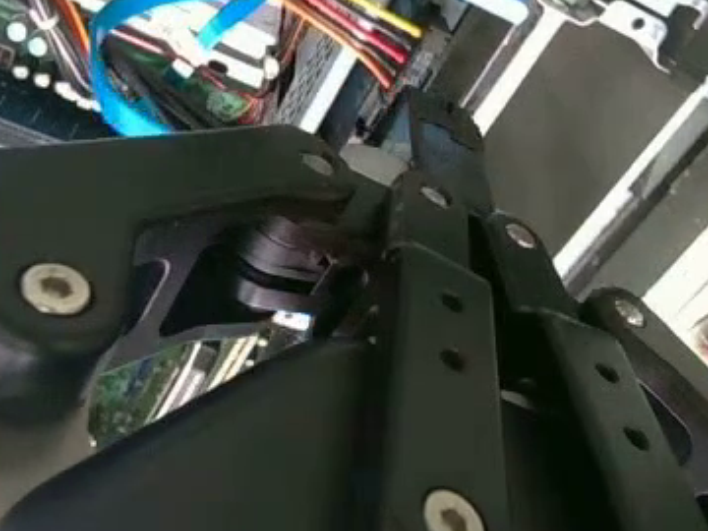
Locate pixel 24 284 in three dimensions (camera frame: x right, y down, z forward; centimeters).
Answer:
(-2.9, 0.2, 7.1)

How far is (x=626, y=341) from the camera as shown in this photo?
11.4 cm

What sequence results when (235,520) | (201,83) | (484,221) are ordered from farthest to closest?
(201,83) → (484,221) → (235,520)

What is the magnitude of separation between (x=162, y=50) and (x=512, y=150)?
0.142 m

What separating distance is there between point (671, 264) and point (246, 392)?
165mm

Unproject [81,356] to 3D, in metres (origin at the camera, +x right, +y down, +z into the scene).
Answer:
(-0.024, 0.008, 0.069)

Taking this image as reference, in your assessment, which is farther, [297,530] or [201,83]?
[201,83]

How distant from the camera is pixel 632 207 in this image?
0.205 meters

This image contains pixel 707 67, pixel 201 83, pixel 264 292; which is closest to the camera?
pixel 264 292

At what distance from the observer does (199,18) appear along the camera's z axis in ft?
1.087

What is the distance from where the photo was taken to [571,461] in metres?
0.087

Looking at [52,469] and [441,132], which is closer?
[52,469]

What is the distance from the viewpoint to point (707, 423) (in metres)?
0.105

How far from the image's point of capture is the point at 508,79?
19.5 centimetres

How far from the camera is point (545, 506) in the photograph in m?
0.082

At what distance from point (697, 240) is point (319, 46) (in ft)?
0.393

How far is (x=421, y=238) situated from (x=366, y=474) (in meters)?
0.051

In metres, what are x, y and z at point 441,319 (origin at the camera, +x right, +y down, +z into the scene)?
(0.010, 0.006, 0.088)

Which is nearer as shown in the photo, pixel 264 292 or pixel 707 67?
pixel 264 292

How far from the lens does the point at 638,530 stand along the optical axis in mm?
75

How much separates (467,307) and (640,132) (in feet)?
0.507

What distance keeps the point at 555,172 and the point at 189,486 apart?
227 mm

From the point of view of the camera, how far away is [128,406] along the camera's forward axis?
1.480ft
